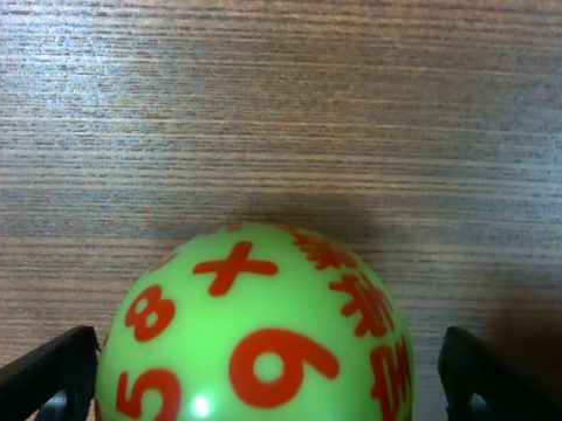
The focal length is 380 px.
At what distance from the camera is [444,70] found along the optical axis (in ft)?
0.328

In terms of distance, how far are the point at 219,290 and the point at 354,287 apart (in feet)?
0.077

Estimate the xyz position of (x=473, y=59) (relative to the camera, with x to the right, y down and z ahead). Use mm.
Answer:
(50, -39, 99)

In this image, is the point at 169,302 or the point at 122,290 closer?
the point at 169,302

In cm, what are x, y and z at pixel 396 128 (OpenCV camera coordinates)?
(3.1, -2.2, 10.4)

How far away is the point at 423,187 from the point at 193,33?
75 mm

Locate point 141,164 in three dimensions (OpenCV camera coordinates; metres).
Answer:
(-0.039, -0.013, 0.105)

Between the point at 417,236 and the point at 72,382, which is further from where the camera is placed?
the point at 417,236

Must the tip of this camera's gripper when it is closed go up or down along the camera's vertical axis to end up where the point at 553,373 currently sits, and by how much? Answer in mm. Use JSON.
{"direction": "down", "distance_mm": 21}

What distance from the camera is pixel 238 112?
101 mm

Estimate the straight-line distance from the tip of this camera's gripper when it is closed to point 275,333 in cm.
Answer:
4.3

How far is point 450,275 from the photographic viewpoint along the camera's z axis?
0.383 feet

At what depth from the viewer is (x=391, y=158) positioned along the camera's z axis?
0.106 metres

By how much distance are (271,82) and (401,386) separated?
0.249 ft

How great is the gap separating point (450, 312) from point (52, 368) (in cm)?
10.9

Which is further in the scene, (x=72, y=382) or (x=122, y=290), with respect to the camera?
(x=122, y=290)

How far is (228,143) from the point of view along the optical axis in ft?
0.340

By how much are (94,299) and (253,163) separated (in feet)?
0.216

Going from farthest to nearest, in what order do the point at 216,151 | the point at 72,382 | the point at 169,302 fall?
the point at 216,151, the point at 72,382, the point at 169,302

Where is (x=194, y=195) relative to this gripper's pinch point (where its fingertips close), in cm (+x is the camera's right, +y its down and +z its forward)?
(-2.1, -3.8, 1.2)

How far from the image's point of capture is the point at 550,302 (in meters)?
0.120

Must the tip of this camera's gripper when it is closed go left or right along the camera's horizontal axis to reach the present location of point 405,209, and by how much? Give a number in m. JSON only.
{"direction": "right", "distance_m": 0.039}

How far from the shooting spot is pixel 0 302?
0.115 m

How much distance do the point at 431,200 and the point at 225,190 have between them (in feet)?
0.193

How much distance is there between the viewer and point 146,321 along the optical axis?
6.2 centimetres

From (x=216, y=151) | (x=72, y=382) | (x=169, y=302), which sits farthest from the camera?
(x=216, y=151)

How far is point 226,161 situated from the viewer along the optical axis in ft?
0.345
